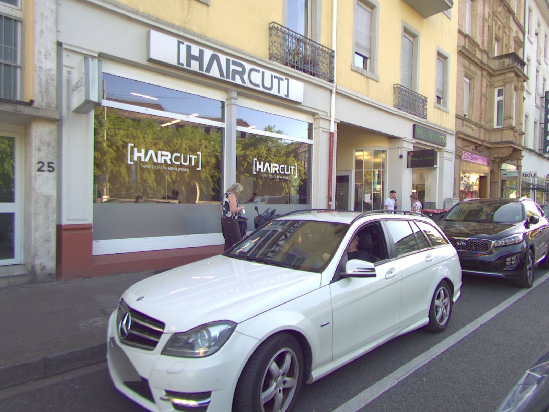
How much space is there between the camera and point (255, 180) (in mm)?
14024

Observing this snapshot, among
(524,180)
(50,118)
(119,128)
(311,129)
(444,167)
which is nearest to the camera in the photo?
(50,118)

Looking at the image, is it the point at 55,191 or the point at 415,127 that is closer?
the point at 55,191

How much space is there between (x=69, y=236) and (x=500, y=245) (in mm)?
7356

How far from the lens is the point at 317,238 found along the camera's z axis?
4465mm

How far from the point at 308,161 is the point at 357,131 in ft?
14.3

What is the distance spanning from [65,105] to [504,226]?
798 centimetres

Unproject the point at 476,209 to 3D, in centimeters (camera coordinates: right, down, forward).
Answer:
(499, 9, 858)

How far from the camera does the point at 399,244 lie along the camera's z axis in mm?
4454

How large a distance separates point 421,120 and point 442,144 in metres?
2.19

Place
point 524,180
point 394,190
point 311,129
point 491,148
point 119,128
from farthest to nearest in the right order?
point 524,180 → point 491,148 → point 394,190 → point 119,128 → point 311,129

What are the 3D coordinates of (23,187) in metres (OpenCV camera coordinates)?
(-4.21, -0.30, 5.58)

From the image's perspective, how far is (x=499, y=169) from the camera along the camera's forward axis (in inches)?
793

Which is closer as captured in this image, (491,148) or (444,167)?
(444,167)

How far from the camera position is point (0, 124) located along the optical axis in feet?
17.7

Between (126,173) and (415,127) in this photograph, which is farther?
(415,127)

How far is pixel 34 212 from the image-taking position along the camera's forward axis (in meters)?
5.05

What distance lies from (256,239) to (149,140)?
8.91m

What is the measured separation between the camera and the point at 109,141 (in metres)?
10.6

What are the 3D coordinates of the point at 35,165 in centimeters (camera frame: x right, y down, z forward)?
(-361, -59, 503)

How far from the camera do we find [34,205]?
506cm

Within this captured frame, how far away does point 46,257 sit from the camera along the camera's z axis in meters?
5.14

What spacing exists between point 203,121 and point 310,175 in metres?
3.74
